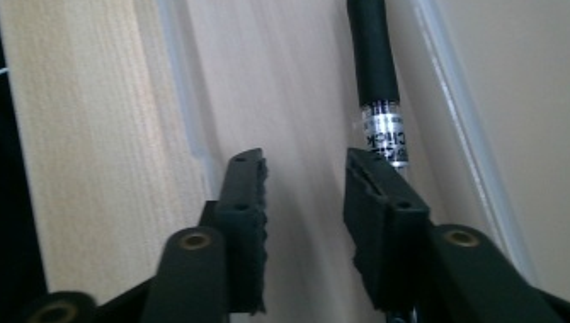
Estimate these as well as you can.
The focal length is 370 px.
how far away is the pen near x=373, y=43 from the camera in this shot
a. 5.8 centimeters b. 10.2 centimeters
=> b. 10.2 centimeters
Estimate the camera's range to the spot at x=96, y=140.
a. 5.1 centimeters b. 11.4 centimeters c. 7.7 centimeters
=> b. 11.4 centimeters
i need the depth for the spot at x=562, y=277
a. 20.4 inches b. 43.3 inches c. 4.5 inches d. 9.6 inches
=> c. 4.5 inches
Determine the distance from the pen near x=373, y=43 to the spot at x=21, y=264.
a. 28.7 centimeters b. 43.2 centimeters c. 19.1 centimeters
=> c. 19.1 centimeters
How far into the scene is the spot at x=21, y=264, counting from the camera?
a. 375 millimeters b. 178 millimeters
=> b. 178 millimeters
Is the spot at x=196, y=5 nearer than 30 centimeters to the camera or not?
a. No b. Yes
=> b. Yes
